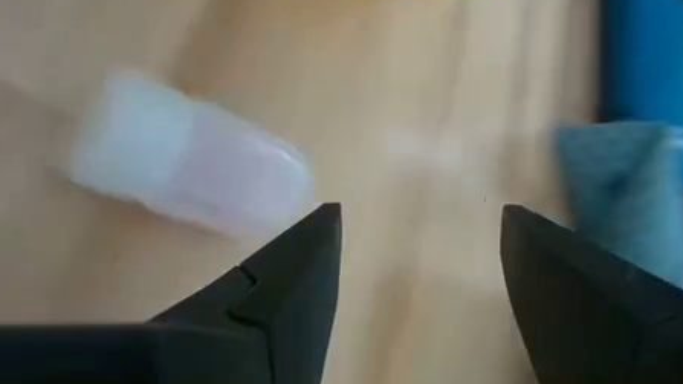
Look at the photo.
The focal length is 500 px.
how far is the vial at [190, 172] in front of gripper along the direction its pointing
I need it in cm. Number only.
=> 2.1
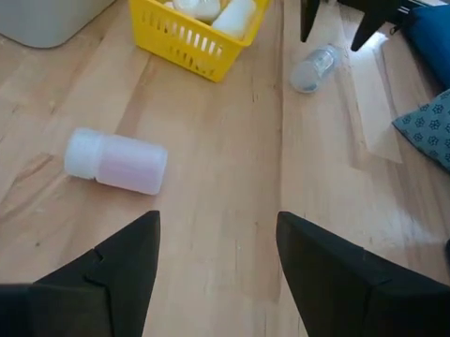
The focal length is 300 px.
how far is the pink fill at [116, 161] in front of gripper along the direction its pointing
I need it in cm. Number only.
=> 8.4
